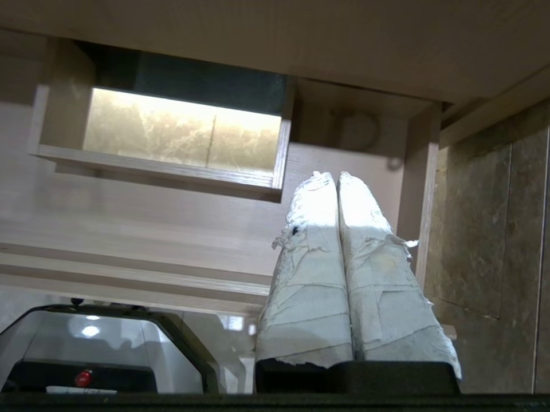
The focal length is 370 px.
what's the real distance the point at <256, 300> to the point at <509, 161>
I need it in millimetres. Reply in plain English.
In the real scene, the point at <256, 300> and the point at <509, 161> are separated by 471mm, point to point.

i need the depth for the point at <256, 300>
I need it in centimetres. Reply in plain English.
From where the picture was taken, the point at <256, 300> is about 57.1cm away.

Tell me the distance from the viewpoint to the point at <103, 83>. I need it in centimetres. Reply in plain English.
Seen from the camera, the point at <103, 83> lies at a depth of 77.5cm.

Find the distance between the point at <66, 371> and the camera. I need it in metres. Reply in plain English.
Seen from the camera, the point at <66, 371> lies at a depth of 0.723m.

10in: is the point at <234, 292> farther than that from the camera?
Yes

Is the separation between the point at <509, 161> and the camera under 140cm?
Yes

